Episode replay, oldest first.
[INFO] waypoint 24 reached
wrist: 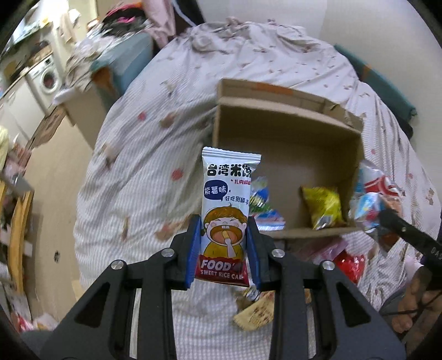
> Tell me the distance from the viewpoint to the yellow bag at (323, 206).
26.2 cm
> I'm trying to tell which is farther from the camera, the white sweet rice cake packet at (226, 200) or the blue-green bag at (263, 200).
the blue-green bag
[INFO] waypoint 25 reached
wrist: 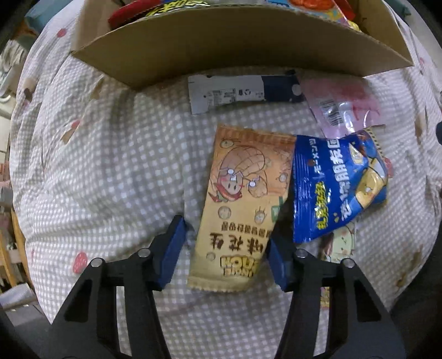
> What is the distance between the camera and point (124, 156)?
10.8 cm
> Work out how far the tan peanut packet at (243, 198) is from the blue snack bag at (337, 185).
6.2 cm
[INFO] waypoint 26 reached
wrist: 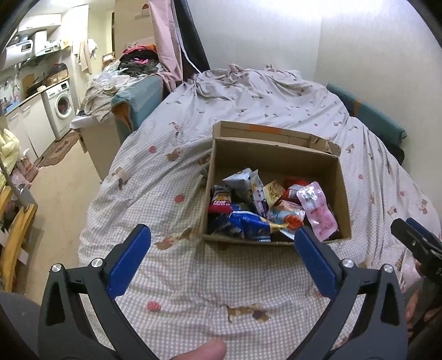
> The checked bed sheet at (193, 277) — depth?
24.8 cm
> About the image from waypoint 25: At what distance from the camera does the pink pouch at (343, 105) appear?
11.7 cm
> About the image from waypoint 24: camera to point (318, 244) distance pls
26.4 cm
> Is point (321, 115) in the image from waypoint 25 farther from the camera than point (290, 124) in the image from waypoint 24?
no
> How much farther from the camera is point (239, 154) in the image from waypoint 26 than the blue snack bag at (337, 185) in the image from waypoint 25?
26.1 cm
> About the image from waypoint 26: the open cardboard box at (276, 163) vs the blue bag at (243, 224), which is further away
the open cardboard box
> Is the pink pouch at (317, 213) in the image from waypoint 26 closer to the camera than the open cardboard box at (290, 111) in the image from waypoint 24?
no
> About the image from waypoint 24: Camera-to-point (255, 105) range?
23.7 cm
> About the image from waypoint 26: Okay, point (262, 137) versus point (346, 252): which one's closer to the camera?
point (346, 252)
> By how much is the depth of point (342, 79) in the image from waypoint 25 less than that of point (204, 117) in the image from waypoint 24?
29.0 cm
